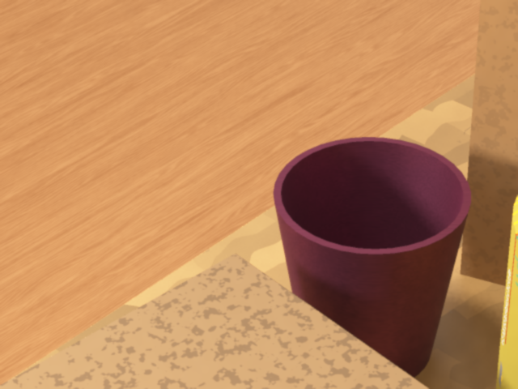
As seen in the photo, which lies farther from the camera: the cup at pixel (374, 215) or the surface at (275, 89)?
surface at (275, 89)

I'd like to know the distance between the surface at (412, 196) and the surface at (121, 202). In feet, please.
4.3

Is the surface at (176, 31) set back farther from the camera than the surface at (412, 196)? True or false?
true

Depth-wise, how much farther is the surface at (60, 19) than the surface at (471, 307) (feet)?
5.3

